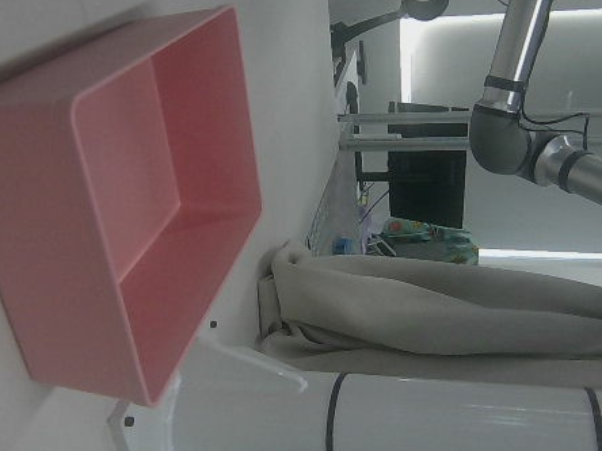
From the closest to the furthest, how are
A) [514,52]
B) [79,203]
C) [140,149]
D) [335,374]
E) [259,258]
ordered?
[79,203]
[140,149]
[335,374]
[259,258]
[514,52]

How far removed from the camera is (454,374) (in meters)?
1.01

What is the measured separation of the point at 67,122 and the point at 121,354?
0.17 metres

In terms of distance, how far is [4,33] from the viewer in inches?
17.60

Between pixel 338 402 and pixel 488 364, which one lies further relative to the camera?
pixel 488 364

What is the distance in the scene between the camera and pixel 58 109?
358 millimetres

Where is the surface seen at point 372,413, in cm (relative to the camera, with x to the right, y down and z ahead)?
(7.4, 19.6, 65.8)

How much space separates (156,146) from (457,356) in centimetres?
61.9

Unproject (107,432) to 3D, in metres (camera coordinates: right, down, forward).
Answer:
(-0.184, 0.198, 0.604)

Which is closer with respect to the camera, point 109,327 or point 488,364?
point 109,327

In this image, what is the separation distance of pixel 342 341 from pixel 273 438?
0.42 m

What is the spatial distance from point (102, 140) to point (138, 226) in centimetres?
10.9

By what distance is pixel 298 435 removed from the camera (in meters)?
0.66

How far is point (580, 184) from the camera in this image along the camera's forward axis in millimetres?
1232

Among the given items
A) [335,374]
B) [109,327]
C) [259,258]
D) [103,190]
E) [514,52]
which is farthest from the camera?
[514,52]

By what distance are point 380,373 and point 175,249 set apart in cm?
49.4

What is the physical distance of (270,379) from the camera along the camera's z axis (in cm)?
69.1

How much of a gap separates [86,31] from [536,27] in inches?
37.44

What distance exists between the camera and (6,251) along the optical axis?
42.5 cm

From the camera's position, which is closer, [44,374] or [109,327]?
[109,327]

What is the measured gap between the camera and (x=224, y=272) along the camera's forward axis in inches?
24.22

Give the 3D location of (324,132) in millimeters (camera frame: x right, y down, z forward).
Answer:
(63, -247, 1636)

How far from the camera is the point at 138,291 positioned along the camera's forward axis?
1.969 feet
